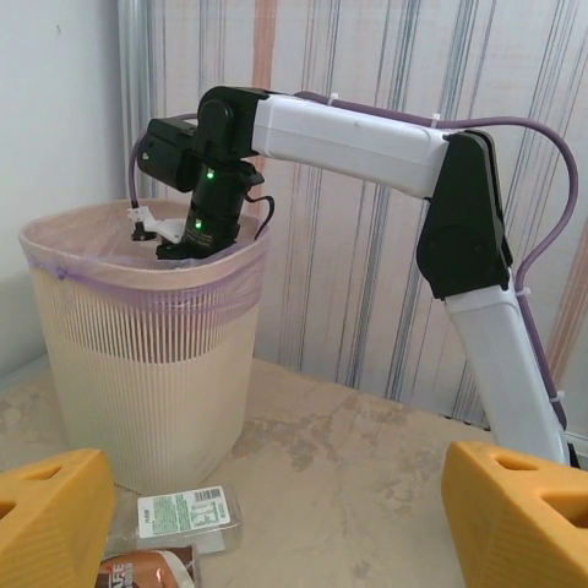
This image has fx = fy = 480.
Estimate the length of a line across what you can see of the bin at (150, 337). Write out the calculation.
True size ~ 24.5 cm
Opposite edges: (46, 337), (250, 361)
Size in the image = sqrt((250 - 46)**2 + (361 - 337)**2) = 205 px
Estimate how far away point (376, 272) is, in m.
0.798
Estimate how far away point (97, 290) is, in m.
0.450
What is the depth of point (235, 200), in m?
0.500
